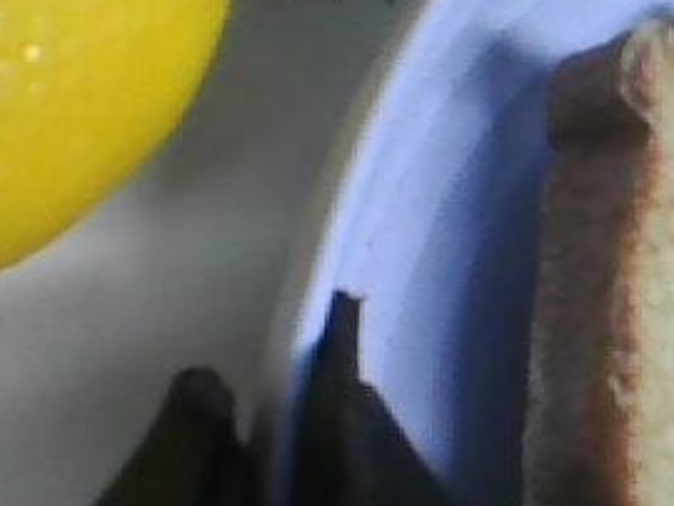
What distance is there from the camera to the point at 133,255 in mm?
175

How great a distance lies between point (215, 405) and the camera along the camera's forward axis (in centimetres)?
11.3

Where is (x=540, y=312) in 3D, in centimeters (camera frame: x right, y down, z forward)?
(2.7, 0.8, 16.6)

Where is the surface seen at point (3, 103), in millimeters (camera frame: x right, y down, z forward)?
(-32, -14, 117)

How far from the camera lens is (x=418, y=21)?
13.4cm

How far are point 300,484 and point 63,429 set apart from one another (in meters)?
0.061

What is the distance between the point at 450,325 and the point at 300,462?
0.067 m

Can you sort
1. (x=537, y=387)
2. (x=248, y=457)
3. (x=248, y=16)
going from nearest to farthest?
(x=248, y=457)
(x=537, y=387)
(x=248, y=16)

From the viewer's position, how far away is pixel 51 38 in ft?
0.385

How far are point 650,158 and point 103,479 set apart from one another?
8.3 centimetres

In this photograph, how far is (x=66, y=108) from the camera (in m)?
0.121

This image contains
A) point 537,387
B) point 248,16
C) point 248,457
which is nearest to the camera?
point 248,457

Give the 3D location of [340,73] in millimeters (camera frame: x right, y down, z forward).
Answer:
(1, -31, 208)

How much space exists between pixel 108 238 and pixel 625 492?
0.253 feet

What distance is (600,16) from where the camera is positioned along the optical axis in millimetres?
192

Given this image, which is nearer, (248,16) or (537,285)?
(537,285)

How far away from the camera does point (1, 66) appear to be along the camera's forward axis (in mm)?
115

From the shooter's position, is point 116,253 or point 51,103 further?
point 116,253

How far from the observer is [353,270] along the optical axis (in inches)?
6.41

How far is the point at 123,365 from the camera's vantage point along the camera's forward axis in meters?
0.170

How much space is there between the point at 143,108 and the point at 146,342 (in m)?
0.052

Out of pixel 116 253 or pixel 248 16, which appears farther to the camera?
pixel 248 16
